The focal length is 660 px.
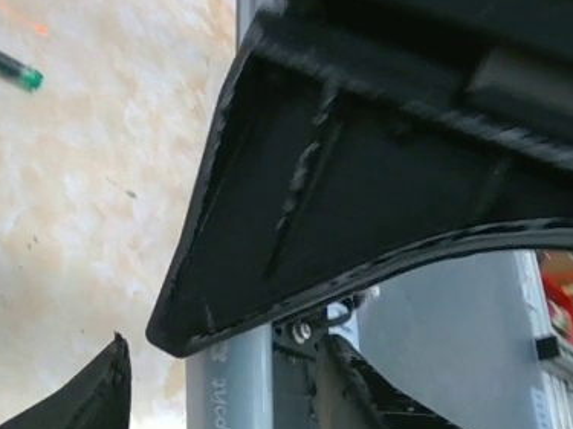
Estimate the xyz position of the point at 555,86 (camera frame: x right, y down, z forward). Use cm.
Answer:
(5.1, -2.4, 13.2)

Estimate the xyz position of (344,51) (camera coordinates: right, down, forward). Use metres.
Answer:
(0.012, -0.034, 0.145)

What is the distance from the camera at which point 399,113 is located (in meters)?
0.14

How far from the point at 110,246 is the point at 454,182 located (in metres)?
0.24

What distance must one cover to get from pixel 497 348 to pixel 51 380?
1.805 feet

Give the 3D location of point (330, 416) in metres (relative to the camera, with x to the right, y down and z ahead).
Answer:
(0.008, 0.038, 0.124)

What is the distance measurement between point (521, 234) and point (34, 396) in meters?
0.23

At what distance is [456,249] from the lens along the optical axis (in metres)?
0.15

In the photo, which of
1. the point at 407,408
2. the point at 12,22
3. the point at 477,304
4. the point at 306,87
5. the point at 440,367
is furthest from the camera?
the point at 477,304

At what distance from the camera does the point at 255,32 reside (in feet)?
0.49

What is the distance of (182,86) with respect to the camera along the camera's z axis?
45.5cm

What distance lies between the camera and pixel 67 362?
0.30 m

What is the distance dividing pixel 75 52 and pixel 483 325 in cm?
51.4

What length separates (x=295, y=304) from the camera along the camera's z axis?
6.34 inches

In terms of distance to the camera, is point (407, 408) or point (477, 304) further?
point (477, 304)

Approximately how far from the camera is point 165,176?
16.01 inches

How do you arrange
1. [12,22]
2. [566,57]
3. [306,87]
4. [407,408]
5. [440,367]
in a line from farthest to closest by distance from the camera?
[440,367], [12,22], [306,87], [566,57], [407,408]

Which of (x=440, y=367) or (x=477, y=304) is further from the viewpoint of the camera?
(x=477, y=304)

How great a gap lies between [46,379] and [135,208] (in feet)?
0.39

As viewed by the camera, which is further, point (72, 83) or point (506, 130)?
point (72, 83)

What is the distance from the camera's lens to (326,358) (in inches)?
5.26

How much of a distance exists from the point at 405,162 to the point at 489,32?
3.2 centimetres

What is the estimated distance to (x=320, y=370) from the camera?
13.5cm
